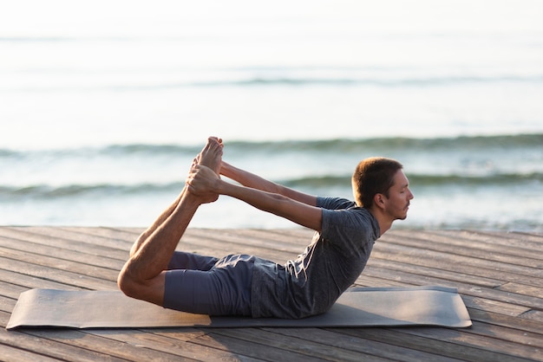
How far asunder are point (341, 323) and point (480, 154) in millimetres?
10786

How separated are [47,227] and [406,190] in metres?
3.54

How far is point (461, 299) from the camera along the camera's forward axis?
6.68 meters

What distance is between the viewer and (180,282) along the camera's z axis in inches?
233

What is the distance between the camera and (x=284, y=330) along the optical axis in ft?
19.4

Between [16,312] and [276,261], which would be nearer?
[16,312]

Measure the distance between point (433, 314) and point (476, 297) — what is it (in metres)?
0.58

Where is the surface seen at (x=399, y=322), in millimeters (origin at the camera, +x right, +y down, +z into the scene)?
(491, 544, 6039)

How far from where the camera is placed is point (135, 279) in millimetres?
5797

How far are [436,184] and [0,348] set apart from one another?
8.88m

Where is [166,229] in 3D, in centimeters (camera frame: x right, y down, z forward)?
(-38, 18, 573)

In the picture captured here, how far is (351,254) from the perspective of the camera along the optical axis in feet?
19.0

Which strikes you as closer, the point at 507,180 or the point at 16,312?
the point at 16,312

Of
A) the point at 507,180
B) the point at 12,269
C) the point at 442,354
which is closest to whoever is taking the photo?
the point at 442,354

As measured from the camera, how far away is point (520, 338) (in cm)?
586

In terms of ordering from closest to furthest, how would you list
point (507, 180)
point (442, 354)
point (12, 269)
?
1. point (442, 354)
2. point (12, 269)
3. point (507, 180)

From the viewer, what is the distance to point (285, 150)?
675 inches

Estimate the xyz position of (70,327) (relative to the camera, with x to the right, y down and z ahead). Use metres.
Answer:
(-0.76, 0.55, 5.94)

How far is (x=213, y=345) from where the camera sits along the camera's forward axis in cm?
564

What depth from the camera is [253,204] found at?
5484 mm

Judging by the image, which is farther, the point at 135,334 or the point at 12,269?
the point at 12,269

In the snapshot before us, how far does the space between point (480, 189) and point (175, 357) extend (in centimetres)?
851

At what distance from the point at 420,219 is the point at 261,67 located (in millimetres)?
14380
